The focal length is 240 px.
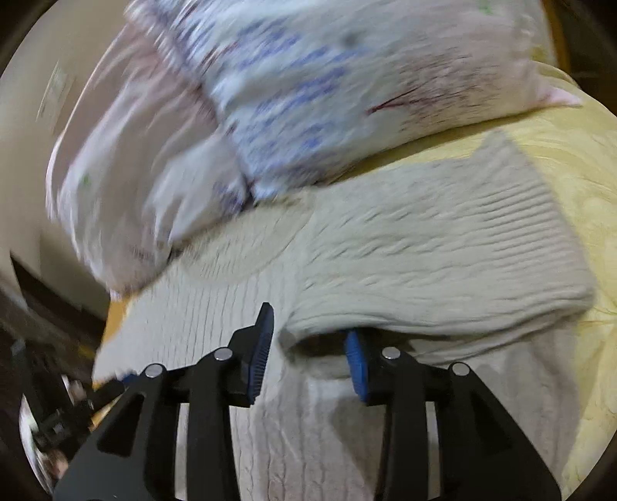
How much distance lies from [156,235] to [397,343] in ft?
1.139

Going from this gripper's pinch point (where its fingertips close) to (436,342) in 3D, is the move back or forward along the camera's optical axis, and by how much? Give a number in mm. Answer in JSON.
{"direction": "back", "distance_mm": 26}

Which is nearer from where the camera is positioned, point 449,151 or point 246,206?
point 449,151

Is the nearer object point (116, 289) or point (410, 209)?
point (410, 209)

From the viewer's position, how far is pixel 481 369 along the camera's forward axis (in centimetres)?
8.5

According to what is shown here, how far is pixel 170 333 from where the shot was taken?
248 mm

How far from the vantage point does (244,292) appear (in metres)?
0.216

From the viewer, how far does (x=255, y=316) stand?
0.625ft

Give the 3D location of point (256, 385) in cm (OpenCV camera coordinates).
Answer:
(-1.8, 4.8, 7.3)

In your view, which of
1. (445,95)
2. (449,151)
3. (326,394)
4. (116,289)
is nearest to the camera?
(326,394)

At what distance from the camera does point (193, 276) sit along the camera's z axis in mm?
287

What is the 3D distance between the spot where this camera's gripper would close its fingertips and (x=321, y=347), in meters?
0.021

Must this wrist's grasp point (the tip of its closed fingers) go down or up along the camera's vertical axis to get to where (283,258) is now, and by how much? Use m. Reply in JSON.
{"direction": "up", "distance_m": 0.030}

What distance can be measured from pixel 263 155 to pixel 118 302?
0.615m

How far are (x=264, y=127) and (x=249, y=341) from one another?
7.57 inches

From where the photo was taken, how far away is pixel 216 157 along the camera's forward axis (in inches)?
10.02

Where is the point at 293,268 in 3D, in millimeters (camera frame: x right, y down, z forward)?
(-11, 14, 199)

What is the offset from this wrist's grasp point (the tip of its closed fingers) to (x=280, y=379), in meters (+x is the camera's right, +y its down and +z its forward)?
(-0.020, 0.051, 0.015)

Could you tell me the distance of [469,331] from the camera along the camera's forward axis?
0.305 ft

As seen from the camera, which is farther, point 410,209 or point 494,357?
point 410,209

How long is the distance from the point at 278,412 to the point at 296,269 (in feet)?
0.373

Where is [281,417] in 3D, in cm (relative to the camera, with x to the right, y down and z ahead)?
(-1.7, 10.9, 12.6)

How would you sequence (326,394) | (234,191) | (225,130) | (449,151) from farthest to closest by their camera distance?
(234,191) > (225,130) > (449,151) > (326,394)

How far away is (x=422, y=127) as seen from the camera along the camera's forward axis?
18.2 cm

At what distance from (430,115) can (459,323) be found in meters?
0.179

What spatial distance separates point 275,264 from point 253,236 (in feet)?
0.205

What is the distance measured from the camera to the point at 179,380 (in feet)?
0.220
